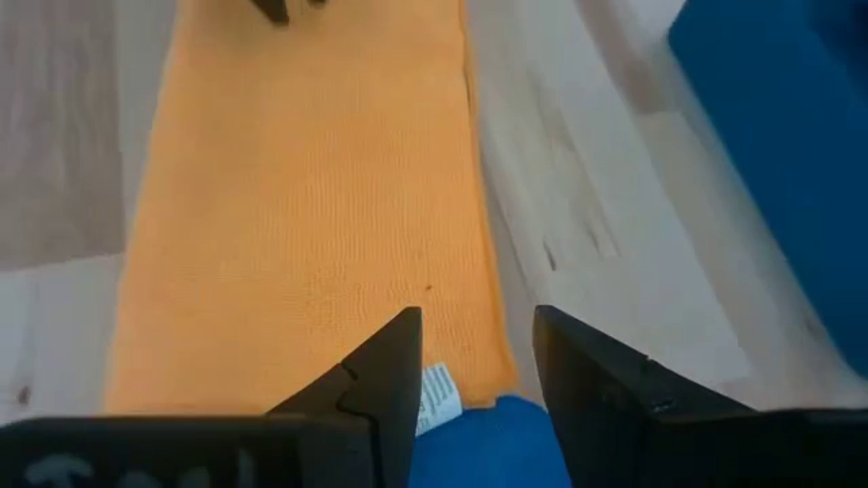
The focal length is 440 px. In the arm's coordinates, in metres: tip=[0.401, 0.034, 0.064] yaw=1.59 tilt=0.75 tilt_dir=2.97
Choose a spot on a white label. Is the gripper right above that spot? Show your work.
White label: at (441, 400)
Going straight down, the gripper lands at: (429, 354)
Gap right in the image ≈ 0.004 m
Gap up in the image ≈ -0.017 m
Image right, in the arm's axes = (cos(yaw), sin(yaw)) = (cos(1.59), sin(1.59)) = (-0.019, 1.000)
Image up, in the arm's axes = (-sin(yaw), cos(yaw)) = (-1.000, -0.019)
Move = gap right × image right + gap up × image up = 0.004 × (-0.019, 1.000) + (-0.017) × (-1.000, -0.019) = (0.017, 0.004) m
Target = tip + move = (0.401, 0.034) + (0.017, 0.004) = (0.418, 0.038) m
Length of the move = √(0.017² + 0.004²) = 0.017 m
Lined up (within 0.02 m)? 0.017 < 0.02, so yes
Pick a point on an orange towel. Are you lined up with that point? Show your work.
Orange towel: at (312, 224)
Going straight down, the gripper lands at: (429, 354)
Gap right in the image ≈ -0.050 m
Gap up in the image ≈ 0.052 m
Image right, in the arm's axes = (cos(yaw), sin(yaw)) = (cos(1.59), sin(1.59)) = (-0.019, 1.000)
Image up, in the arm's axes = (-sin(yaw), cos(yaw)) = (-1.000, -0.019)
Move = gap right × image right + gap up × image up = -0.050 × (-0.019, 1.000) + 0.052 × (-1.000, -0.019) = (-0.051, -0.051) m
Target = tip + move = (0.401, 0.034) + (-0.051, -0.051) = (0.350, -0.017) m
Length of the move = √((-0.051)² + (-0.051)²) = 0.072 m
Lined up (within 0.02 m)? 0.072 ≥ 0.02, so no
